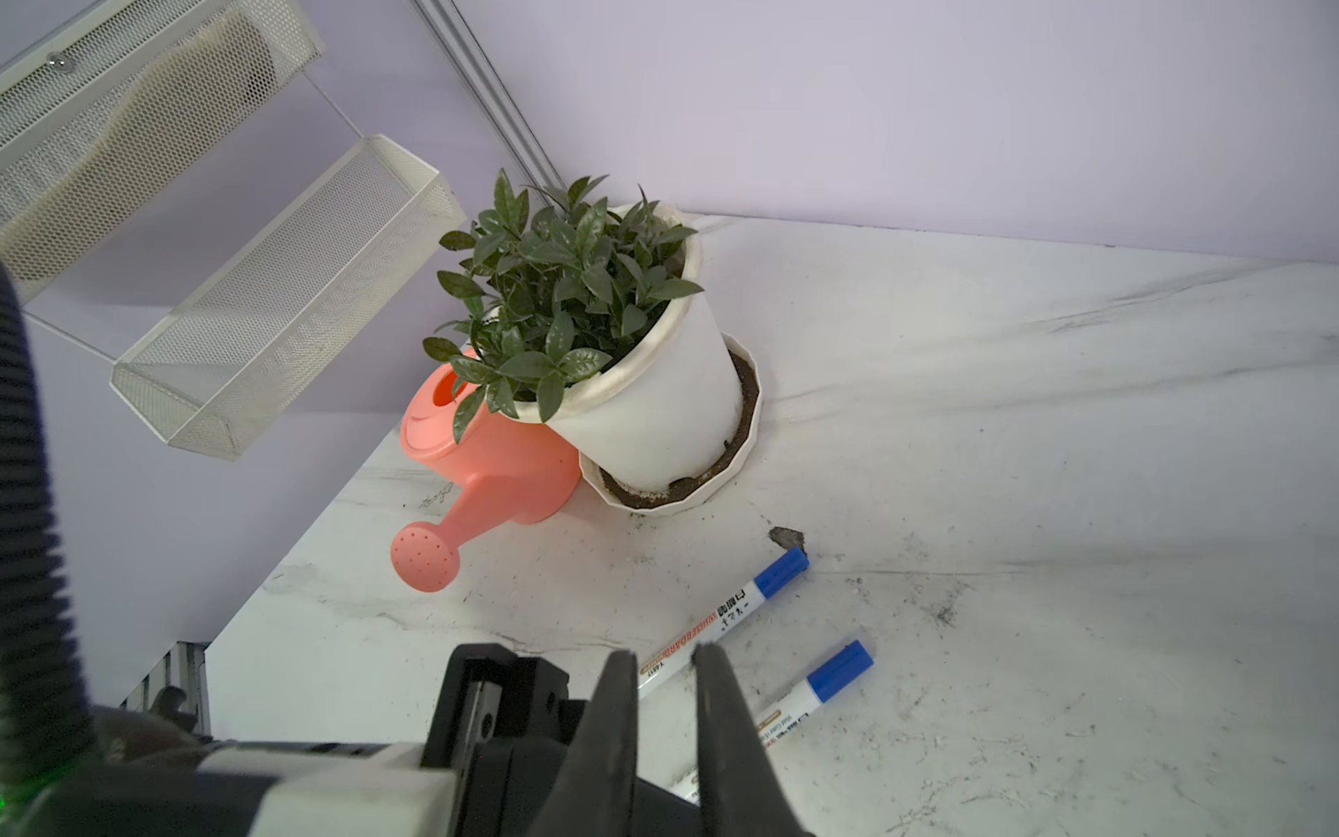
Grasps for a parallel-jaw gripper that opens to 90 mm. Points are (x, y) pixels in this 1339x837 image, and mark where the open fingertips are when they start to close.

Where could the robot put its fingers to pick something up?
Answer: [[797, 659], [840, 729]]

